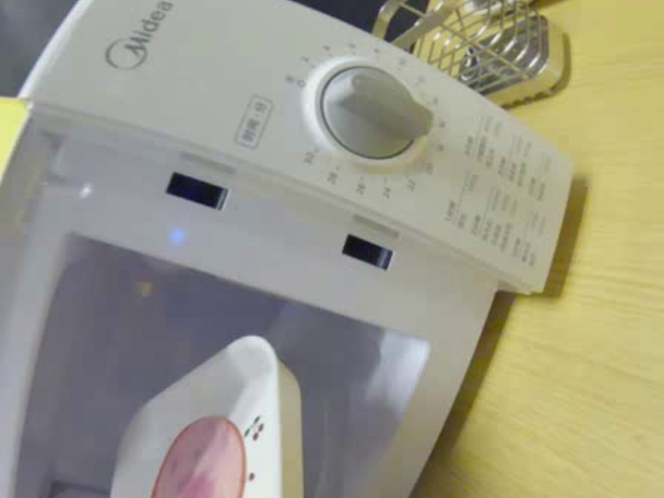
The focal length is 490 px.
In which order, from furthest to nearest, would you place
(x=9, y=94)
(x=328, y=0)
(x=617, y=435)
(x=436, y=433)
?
1. (x=328, y=0)
2. (x=9, y=94)
3. (x=436, y=433)
4. (x=617, y=435)

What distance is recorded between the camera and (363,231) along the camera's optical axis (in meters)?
0.209

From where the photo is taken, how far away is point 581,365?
197 mm

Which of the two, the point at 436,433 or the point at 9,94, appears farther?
the point at 9,94

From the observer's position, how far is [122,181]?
17.1 cm

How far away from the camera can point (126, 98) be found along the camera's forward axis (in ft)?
0.467

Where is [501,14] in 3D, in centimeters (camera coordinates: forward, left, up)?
(29.4, -12.8, 20.1)

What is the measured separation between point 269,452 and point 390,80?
162 millimetres

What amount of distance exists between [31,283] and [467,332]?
206 millimetres

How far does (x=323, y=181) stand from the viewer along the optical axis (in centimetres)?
17.1

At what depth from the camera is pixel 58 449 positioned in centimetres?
38.0

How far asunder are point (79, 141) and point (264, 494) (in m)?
0.162

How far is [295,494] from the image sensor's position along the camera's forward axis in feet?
0.435

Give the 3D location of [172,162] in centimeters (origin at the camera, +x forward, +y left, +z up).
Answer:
(17.2, 5.9, 3.9)

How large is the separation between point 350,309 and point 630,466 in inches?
5.89

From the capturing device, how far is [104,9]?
13.7 cm

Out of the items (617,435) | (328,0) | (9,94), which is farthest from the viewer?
(328,0)

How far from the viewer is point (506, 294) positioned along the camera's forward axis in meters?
0.262

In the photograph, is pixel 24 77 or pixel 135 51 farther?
pixel 24 77

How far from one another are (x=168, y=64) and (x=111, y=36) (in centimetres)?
2.5

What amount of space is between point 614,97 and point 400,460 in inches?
10.57

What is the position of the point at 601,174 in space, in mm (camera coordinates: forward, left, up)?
(230, -148, 53)

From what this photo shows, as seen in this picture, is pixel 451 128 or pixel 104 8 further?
pixel 451 128
